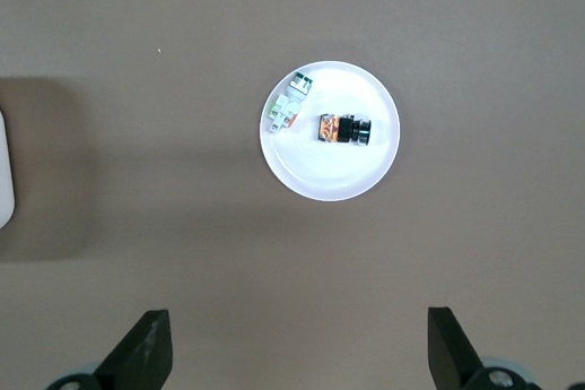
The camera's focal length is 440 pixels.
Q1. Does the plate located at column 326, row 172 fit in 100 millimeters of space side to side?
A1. no

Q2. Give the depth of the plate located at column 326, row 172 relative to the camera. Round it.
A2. Around 60 centimeters.

